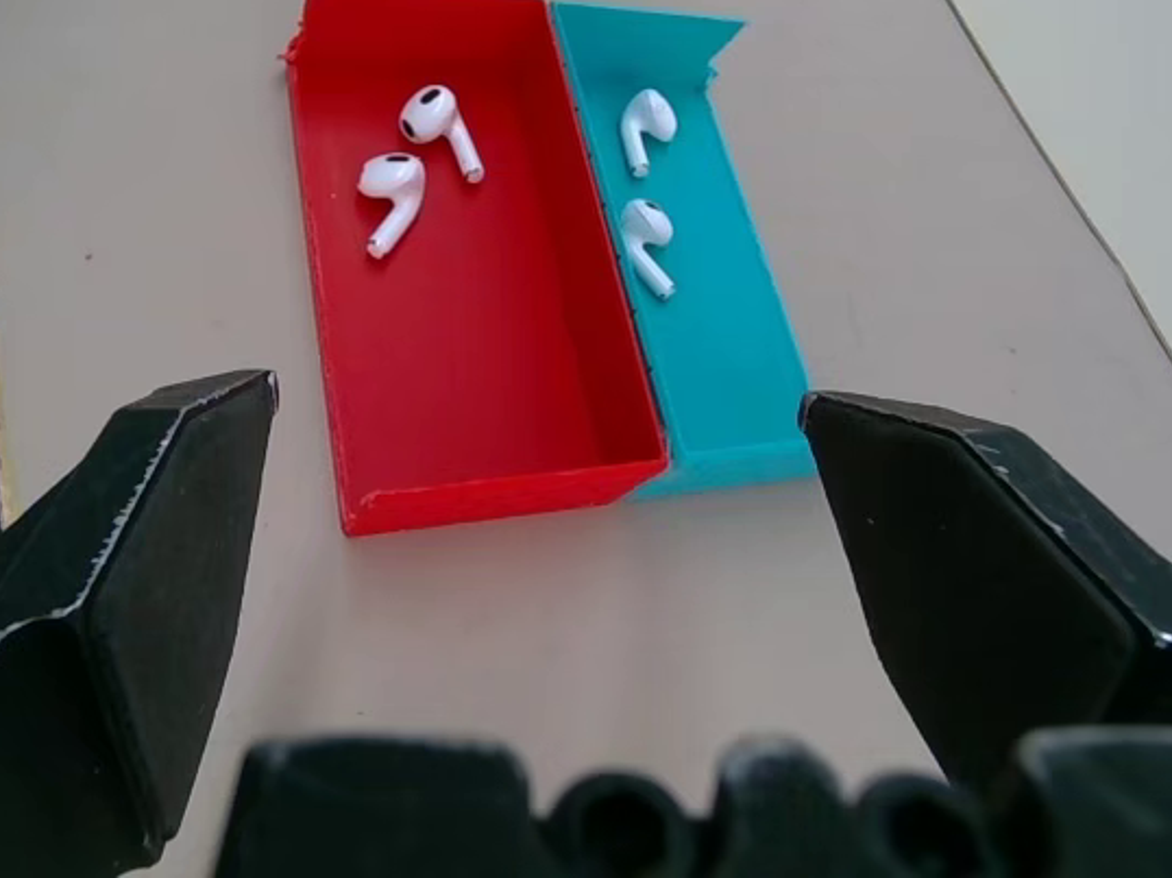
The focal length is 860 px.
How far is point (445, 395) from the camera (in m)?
0.232
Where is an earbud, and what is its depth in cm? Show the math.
Pixel: (652, 116)
Endpoints: (625, 156), (665, 99)
Span in pixels = sqrt((665 - 625)^2 + (156 - 99)^2) = 70 px
True span: about 2.5 cm
Distance from the camera = focal length * true span / span in pixels = 860 * 2.5 / 70 = 30.7 cm
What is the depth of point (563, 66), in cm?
26.0
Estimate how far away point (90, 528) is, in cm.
6.2
